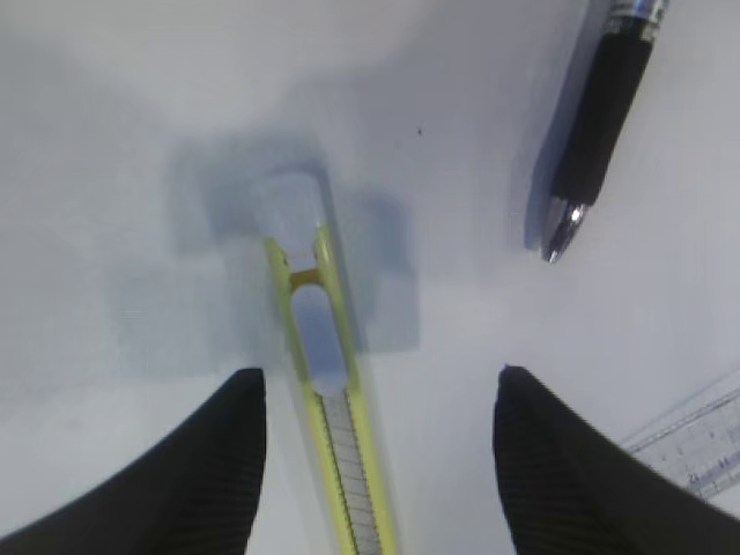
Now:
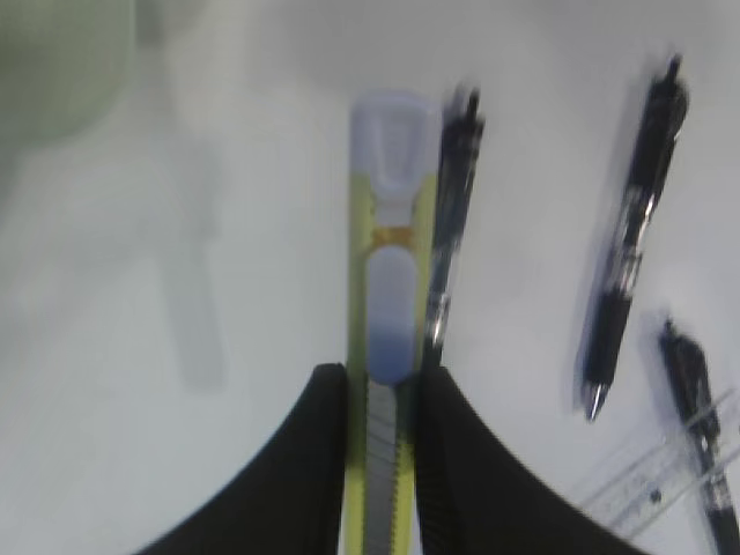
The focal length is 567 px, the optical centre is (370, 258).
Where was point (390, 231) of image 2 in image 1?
moved
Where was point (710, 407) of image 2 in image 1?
out of view
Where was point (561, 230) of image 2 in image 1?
out of view
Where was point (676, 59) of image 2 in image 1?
out of view
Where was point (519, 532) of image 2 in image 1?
on the gripper
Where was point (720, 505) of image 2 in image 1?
out of view
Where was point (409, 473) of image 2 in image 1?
moved
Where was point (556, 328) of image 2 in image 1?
out of view
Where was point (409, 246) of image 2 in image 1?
moved
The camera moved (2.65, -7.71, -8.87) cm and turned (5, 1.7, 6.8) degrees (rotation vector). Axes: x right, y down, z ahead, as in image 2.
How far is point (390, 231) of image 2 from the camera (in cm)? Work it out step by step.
In image 1: it moved, so can't triangulate
Estimated depth ~ 9.5 cm
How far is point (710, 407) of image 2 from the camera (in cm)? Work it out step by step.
In image 1: out of view, so can't triangulate
Estimated depth ~ 26.1 cm
